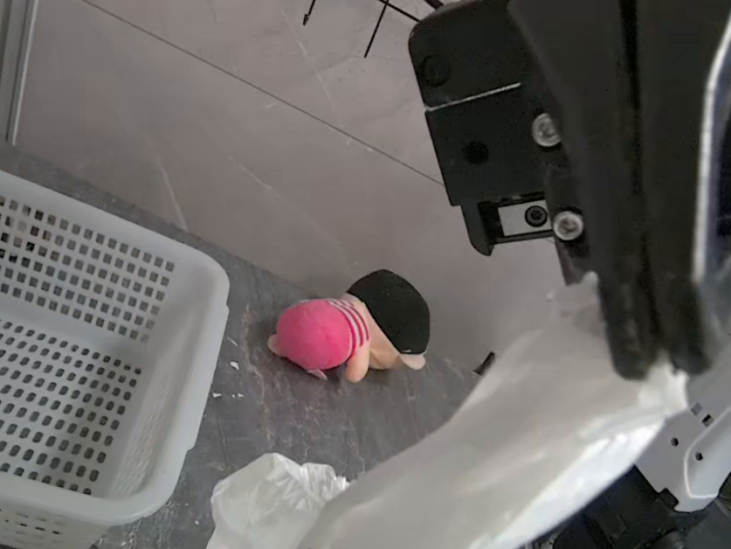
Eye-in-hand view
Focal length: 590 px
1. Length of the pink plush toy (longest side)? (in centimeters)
18.3 cm
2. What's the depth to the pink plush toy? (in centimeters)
64.7 cm
